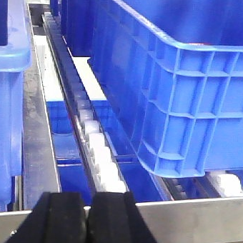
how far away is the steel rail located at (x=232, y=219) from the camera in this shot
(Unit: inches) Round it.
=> About 16 in
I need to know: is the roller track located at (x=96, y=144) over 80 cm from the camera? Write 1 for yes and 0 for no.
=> 0
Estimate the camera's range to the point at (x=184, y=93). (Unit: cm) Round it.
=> About 38 cm
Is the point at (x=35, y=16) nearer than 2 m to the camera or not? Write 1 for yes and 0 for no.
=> 1
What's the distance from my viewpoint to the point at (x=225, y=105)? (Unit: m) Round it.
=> About 0.40 m
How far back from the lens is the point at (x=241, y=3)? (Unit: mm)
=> About 743 mm
